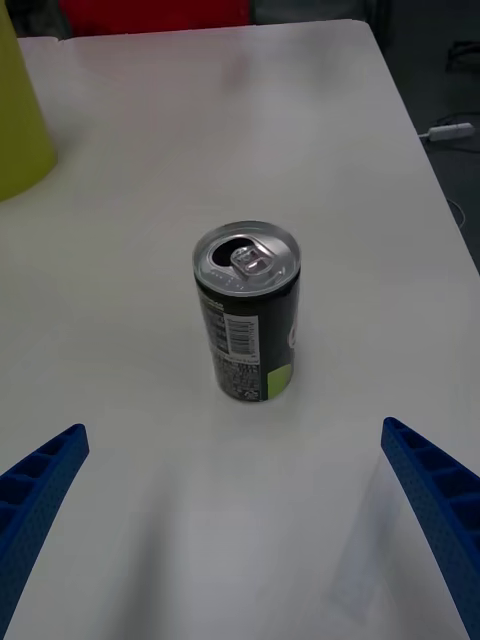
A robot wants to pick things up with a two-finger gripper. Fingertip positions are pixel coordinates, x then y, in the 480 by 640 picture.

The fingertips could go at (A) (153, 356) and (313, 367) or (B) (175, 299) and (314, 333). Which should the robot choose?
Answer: B

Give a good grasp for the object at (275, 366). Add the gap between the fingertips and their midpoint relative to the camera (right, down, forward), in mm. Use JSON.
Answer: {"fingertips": [[181, 303], [318, 292]], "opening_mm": 74, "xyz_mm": [6, -13, 210]}

